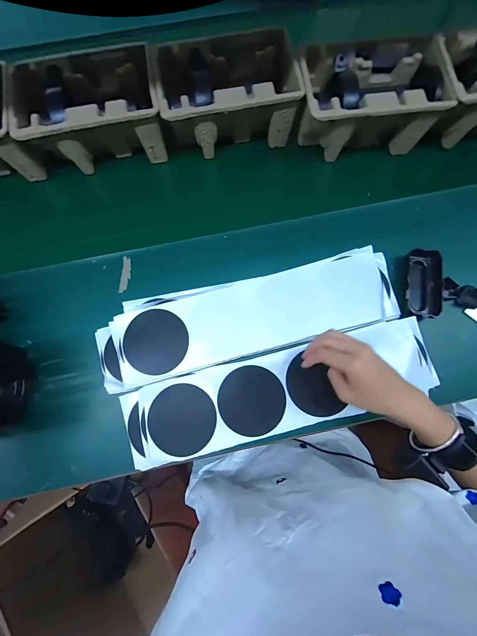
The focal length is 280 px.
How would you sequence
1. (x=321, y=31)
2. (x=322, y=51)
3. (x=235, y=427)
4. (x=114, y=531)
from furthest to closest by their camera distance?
(x=114, y=531) > (x=321, y=31) > (x=322, y=51) > (x=235, y=427)

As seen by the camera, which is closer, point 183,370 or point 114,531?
point 183,370

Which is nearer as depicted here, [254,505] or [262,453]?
[254,505]

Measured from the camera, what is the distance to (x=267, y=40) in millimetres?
443

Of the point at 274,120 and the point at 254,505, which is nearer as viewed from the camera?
the point at 254,505

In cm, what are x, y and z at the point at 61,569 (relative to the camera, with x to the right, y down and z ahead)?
(-45.5, 64.5, 70.4)

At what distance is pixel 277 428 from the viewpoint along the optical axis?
38.6 centimetres

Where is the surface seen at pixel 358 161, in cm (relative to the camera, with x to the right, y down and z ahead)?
(22.9, -29.8, 53.1)

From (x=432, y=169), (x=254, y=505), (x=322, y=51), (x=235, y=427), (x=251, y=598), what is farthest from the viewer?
(x=432, y=169)

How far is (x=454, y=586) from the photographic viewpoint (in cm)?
17.9

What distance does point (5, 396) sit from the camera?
379 millimetres

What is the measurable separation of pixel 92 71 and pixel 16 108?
131 millimetres

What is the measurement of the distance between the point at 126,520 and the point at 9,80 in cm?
122.3

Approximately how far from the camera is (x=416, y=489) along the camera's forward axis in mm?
261

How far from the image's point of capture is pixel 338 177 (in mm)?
550

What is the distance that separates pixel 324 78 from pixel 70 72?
41.7cm

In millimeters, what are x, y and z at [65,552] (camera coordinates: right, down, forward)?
(-452, 616, 719)

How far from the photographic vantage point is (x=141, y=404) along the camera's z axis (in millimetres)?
395

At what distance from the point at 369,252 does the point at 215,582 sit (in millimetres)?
442

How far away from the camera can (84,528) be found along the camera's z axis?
2.504ft

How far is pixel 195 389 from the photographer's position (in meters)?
0.390

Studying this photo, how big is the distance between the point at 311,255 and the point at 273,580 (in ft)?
1.736

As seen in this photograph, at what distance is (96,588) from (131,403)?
0.744m
